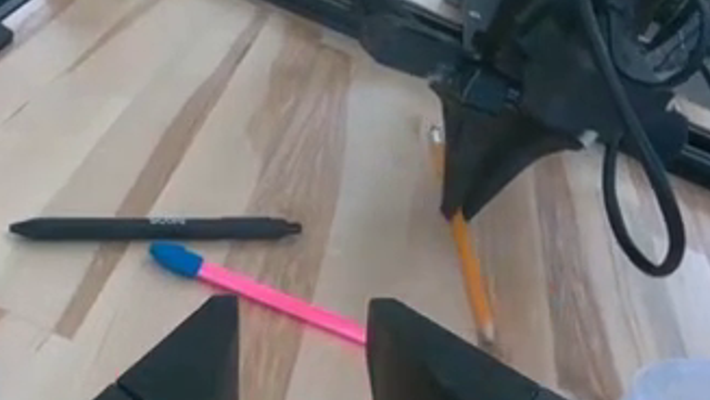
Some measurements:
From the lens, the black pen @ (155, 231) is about 32.4 cm away.
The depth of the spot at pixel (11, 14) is 41.8 cm.
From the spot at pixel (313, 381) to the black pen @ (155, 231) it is 10.0 cm.
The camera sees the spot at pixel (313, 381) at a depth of 30.6 cm.
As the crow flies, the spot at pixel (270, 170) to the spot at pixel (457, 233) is 11.4 cm.
